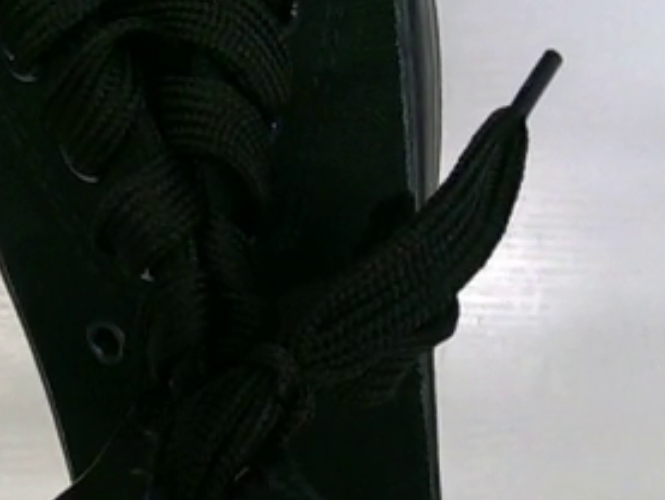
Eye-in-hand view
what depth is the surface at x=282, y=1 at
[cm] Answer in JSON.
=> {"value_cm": 13.5}
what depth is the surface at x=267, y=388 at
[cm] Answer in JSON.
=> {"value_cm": 11.7}
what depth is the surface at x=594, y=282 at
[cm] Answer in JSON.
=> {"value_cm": 38.9}
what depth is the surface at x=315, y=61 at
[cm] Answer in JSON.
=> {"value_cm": 13.7}
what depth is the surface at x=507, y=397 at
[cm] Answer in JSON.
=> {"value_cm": 37.7}
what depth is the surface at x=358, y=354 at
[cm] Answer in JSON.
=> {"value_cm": 12.5}
